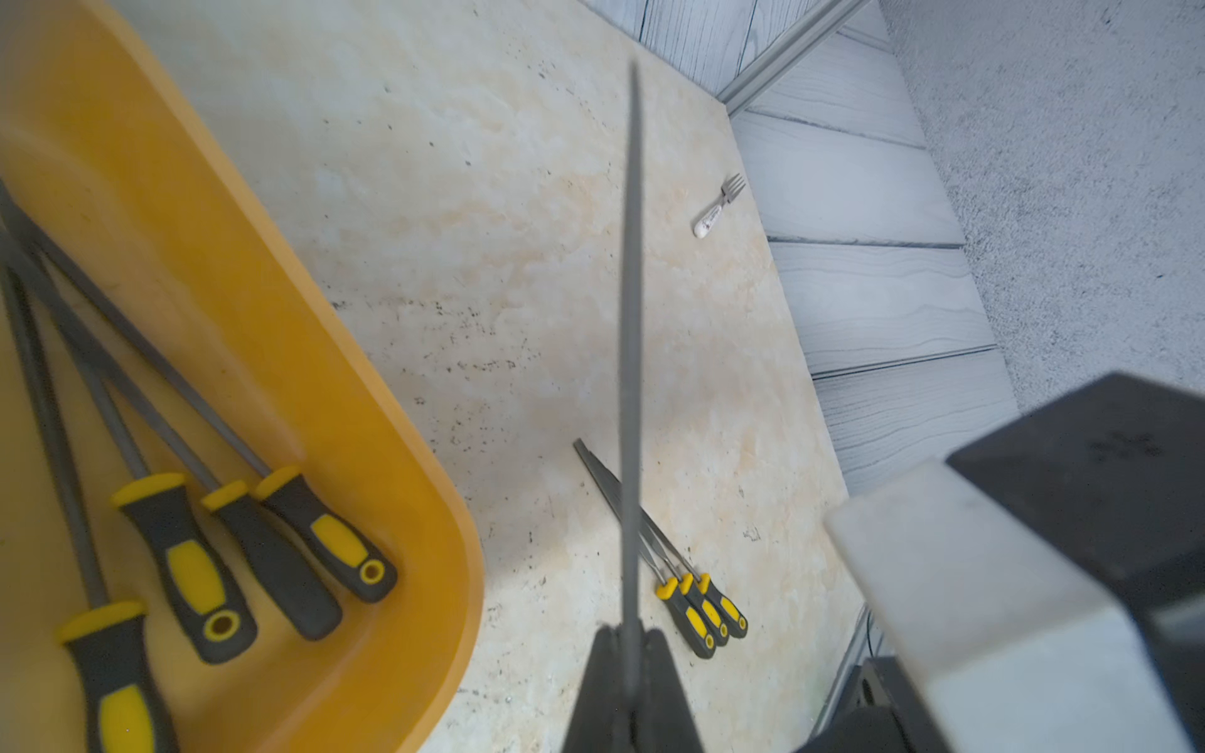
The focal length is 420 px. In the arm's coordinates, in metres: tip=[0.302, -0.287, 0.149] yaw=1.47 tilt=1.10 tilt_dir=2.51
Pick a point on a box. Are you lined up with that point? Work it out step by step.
Box: at (365, 405)
Spot straight below the gripper: (460, 615)
Offset right in the image ≈ -0.042 m
Offset up in the image ≈ 0.061 m
Image right, in the arm's axes = (cos(yaw), sin(yaw)) = (cos(1.47), sin(1.47)) = (0.101, 0.995)
Image up, in the arm's axes = (-sin(yaw), cos(yaw)) = (-0.995, 0.101)
Move = offset right * image right + offset up * image up = -0.042 * (0.101, 0.995) + 0.061 * (-0.995, 0.101) = (-0.065, -0.036) m
Target = tip + move = (0.302, -0.287) + (-0.065, -0.036) = (0.237, -0.323) m
Distance to move = sqrt((-0.065)^2 + (-0.036)^2) = 0.074 m
Lined up (within 0.02 m)? 0.074 >= 0.02, so no
